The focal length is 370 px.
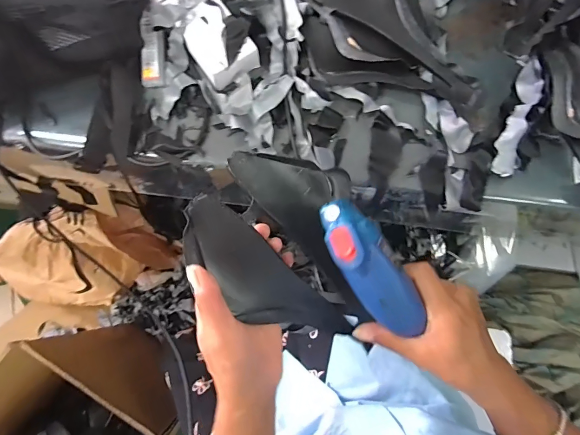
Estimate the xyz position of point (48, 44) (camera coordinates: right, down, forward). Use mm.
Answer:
(-261, -187, 402)

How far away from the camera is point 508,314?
1062 mm

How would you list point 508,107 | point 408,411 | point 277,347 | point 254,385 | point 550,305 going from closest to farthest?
point 254,385, point 277,347, point 408,411, point 508,107, point 550,305

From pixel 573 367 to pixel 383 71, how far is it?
39.67 inches

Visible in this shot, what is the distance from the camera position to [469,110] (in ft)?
1.479

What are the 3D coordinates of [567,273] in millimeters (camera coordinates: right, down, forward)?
(842, 171, 1130)

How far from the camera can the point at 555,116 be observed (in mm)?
416

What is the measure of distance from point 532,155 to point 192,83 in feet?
1.381

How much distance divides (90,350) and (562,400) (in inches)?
48.11

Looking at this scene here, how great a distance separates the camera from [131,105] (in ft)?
1.435

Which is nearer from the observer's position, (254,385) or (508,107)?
(254,385)

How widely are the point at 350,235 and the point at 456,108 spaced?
0.286 meters

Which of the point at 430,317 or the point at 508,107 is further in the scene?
the point at 508,107

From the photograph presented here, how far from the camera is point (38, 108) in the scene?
45.8 cm

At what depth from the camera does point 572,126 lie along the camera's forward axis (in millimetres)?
409

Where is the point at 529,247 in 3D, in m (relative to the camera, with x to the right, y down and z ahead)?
(0.728, 0.090, 1.135)

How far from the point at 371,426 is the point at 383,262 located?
9.35 inches

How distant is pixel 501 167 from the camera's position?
44.2cm

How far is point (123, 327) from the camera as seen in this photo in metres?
1.071

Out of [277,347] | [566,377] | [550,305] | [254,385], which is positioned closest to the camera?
[254,385]

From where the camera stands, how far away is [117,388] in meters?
0.768

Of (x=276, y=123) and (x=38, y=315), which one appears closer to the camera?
(x=276, y=123)

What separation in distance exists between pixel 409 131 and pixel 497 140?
10.5 cm
